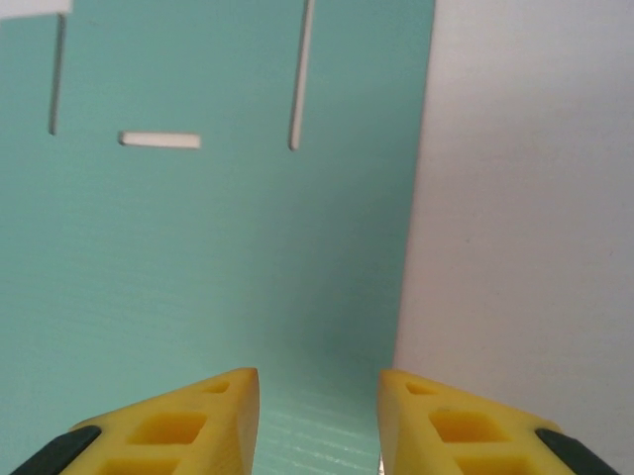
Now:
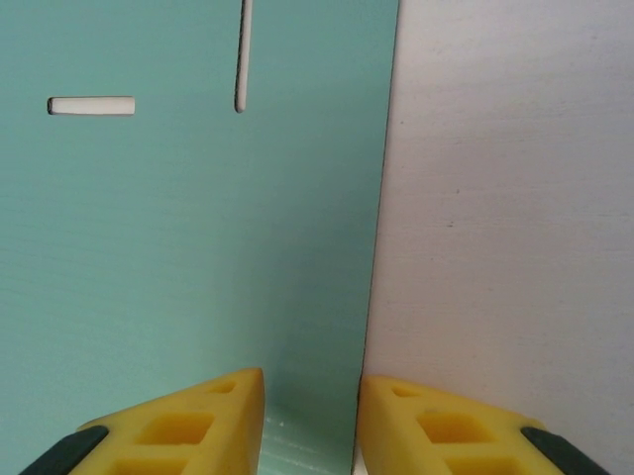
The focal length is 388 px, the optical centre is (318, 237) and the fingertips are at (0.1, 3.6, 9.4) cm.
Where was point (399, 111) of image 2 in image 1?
[428, 134]
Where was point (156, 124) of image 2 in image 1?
[218, 155]
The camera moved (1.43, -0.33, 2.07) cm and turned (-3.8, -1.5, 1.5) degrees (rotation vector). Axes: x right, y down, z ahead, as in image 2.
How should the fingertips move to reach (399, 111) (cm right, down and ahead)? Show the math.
Same point in image 1: (428, 134)
Lens distortion: small
With the camera's turn undone = (428, 134) rotated by (3.8, 1.5, -1.5) degrees = (438, 102)
Parallax in x = 438 − 399 = 39 px
Pixels from centre = 438 − 318 = 120 px
Depth = (focal length × move right − pixels from centre × move ahead) ÷ parallax = (388 × 1.43 − 120 × 2.07) ÷ 39 = (554.84 − 248.4) ÷ 39 = 306.44 ÷ 39 = 7.9 cm
Right of the camera = (x − centre x) × depth ÷ focal length = (399 − 318) × 7.9 ÷ 388 = 1.6 cm
Down from the camera = (y − centre y) × depth ÷ focal length = (111 − 237) × 7.9 ÷ 388 = -2.6 cm
Offset = (right, down, depth) − fingertips = (1.6, -2.6, 7.9) − (0.1, 3.6, 9.4) = (1.5, -6.2, -1.5) cm
Would closing now pinch that exact spot? no
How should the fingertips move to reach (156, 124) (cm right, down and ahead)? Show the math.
Same point in image 1: (218, 155)
Lens distortion: small
With the camera's turn undone = (218, 155) rotated by (3.8, 1.5, -1.5) degrees = (225, 131)
Parallax in x = 225 − 156 = 69 px
Pixels from centre = 225 − 318 = -93 px
Depth = (focal length × move right − pixels from centre × move ahead) ÷ parallax = (388 × 1.43 − (-93) × 2.07) ÷ 69 = (554.84 − (-192.51)) ÷ 69 = 747.35 ÷ 69 = 10.8 cm
Right of the camera = (x − centre x) × depth ÷ focal length = (156 − 318) × 10.8 ÷ 388 = -4.5 cm
Down from the camera = (y − centre y) × depth ÷ focal length = (124 − 237) × 10.8 ÷ 388 = -3.1 cm
Offset = (right, down, depth) − fingertips = (-4.5, -3.1, 10.8) − (0.1, 3.6, 9.4) = (-4.6, -6.7, 1.4) cm
Would closing now pinch that exact spot? no
